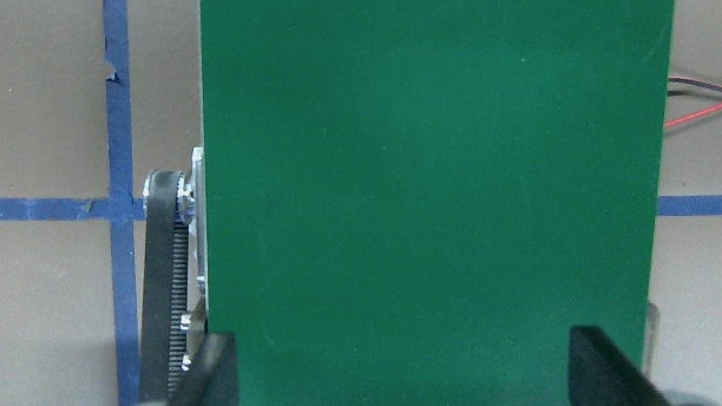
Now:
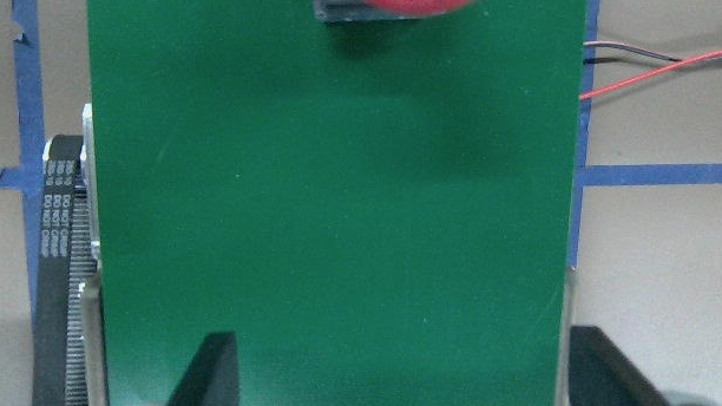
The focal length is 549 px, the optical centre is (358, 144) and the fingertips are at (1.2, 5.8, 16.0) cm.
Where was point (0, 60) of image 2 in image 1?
[93, 98]
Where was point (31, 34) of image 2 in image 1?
[122, 73]
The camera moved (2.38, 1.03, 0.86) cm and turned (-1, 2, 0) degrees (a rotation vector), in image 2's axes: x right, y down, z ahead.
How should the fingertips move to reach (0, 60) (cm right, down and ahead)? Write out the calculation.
Same point in image 1: (93, 98)
Lens distortion: small
With the camera's turn undone = (93, 98) rotated by (1, -2, 0) degrees = (68, 87)
Disparity in x = 68 - 0 = 68 px
Pixels from centre = 68 - 358 = -290 px
Depth = (focal length * move right - pixels from centre * move ahead) / disparity = (549 * 2.38 - (-290) * 0.86) / 68 = (1306.62 - (-249.4)) / 68 = 1556.02 / 68 = 22.9 cm
Right of the camera = (x - centre x) * depth / focal length = (0 - 358) * 22.9 / 549 = -14.9 cm
Down from the camera = (y - centre y) * depth / focal length = (60 - 144) * 22.9 / 549 = -3.5 cm
From the fingertips = (right, down, depth) - fingertips = (-14.9, -3.5, 22.9) - (1.2, 5.8, 16.0) = (-16.1, -9.3, 6.9) cm
Between the fingers? no
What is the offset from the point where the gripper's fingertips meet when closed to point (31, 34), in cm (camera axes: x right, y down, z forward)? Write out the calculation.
Same point in image 1: (122, 73)
Lens distortion: small
With the camera's turn undone = (122, 73) rotated by (1, -2, 0) degrees = (98, 62)
Disparity in x = 98 - 31 = 67 px
Pixels from centre = 98 - 358 = -260 px
Depth = (focal length * move right - pixels from centre * move ahead) / disparity = (549 * 2.38 - (-260) * 0.86) / 67 = (1306.62 - (-223.6)) / 67 = 1530.22 / 67 = 22.8 cm
Right of the camera = (x - centre x) * depth / focal length = (31 - 358) * 22.8 / 549 = -13.6 cm
Down from the camera = (y - centre y) * depth / focal length = (34 - 144) * 22.8 / 549 = -4.6 cm
From the fingertips = (right, down, depth) - fingertips = (-13.6, -4.6, 22.8) - (1.2, 5.8, 16.0) = (-14.8, -10.4, 6.8) cm
Between the fingers? no
